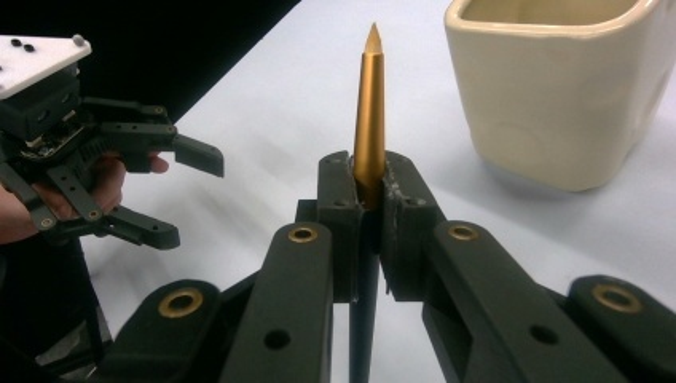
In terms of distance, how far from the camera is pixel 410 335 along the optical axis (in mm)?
194

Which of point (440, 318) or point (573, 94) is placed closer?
point (440, 318)

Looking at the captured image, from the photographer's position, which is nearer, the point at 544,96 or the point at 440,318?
the point at 440,318

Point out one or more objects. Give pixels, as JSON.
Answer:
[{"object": "gold pencil", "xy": [369, 112]}]

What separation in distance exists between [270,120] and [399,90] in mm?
148

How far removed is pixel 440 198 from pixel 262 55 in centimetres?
36.6

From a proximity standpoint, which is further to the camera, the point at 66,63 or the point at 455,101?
the point at 455,101

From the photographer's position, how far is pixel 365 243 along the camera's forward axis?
101 mm

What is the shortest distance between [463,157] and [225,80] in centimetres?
37.5

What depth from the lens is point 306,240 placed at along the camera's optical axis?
0.237 ft

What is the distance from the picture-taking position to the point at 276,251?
68 millimetres

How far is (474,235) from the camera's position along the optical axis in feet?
0.24

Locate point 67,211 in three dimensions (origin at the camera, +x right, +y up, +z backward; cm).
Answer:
(-17.4, -1.3, -22.2)

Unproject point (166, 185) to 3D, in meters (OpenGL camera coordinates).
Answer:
(-0.199, 0.006, -0.403)

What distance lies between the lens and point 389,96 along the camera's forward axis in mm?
320

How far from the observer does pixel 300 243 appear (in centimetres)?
7.1

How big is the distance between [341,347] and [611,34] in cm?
19.5

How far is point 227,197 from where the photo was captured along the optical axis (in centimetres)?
34.2
